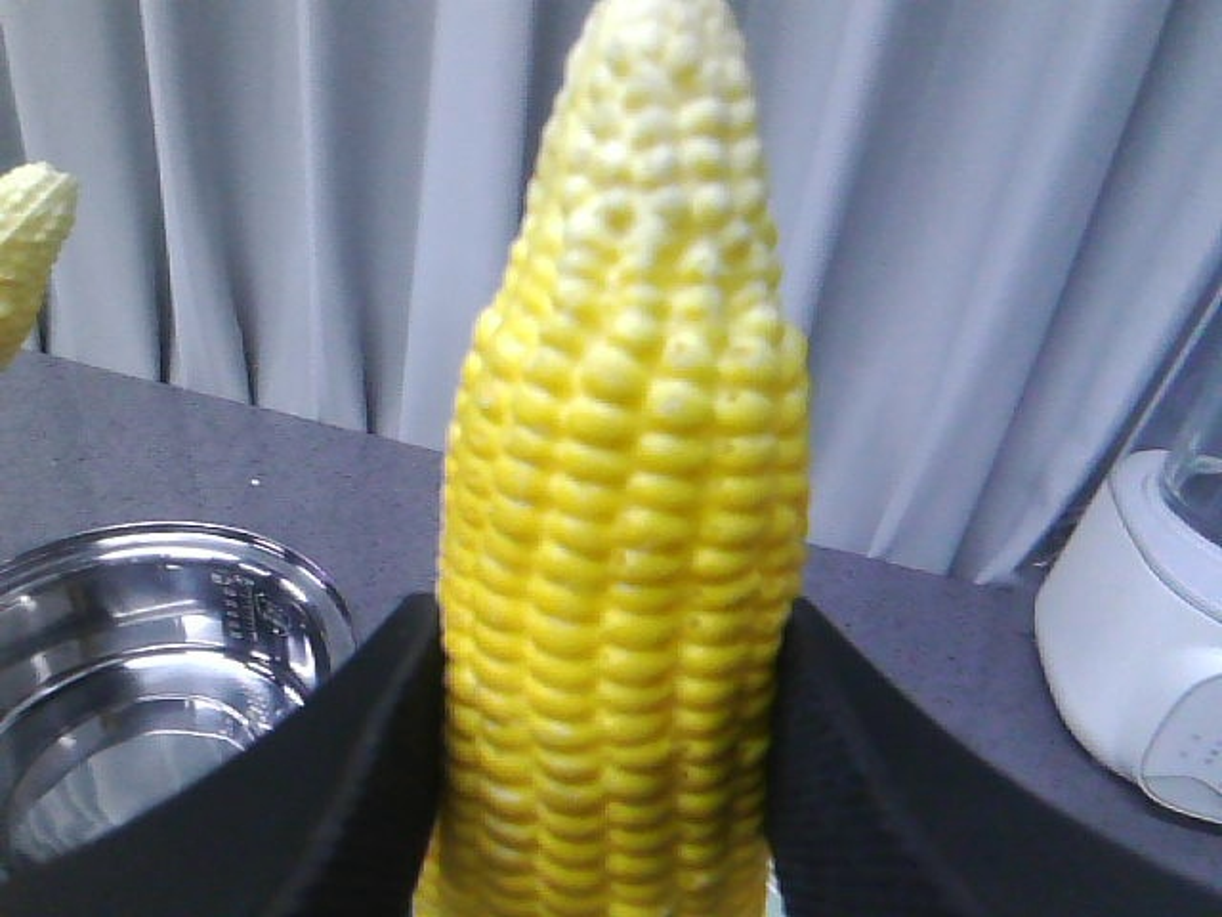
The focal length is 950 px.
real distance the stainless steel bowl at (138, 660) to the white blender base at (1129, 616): 60.9 centimetres
